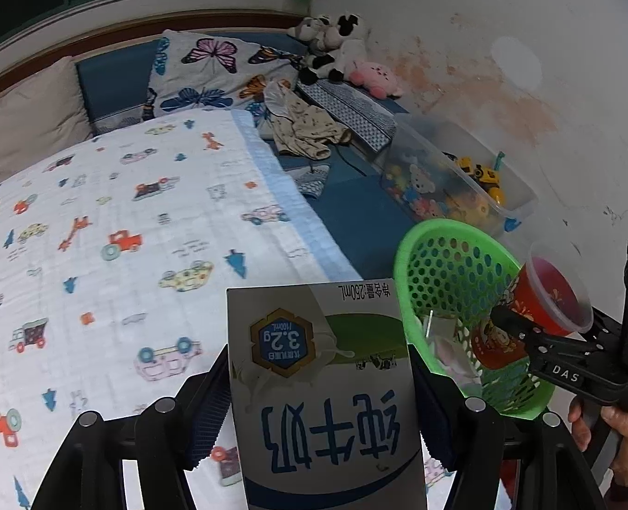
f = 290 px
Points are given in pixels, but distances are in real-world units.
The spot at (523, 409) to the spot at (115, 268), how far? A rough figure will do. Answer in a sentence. The actual distance between the spot at (523, 409) and the spot at (115, 268) is close to 427 millimeters.
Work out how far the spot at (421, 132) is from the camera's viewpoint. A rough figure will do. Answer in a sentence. The spot at (421, 132) appears at a camera distance of 840 millimeters.
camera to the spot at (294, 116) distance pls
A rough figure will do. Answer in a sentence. The spot at (294, 116) lies at roughly 948 millimeters from the camera.
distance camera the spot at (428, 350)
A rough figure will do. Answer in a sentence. The depth of the spot at (428, 350) is 213 millimeters.
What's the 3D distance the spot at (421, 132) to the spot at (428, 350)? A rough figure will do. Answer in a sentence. A string stretched from the spot at (421, 132) to the spot at (428, 350) would measure 835 millimeters.
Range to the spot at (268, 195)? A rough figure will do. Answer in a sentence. The spot at (268, 195) has a depth from the camera of 314 millimeters.
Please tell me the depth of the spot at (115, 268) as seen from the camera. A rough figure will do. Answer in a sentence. In this image, the depth of the spot at (115, 268) is roughly 216 millimeters.
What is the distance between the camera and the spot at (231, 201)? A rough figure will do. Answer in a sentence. The spot at (231, 201) is at a depth of 297 millimeters.
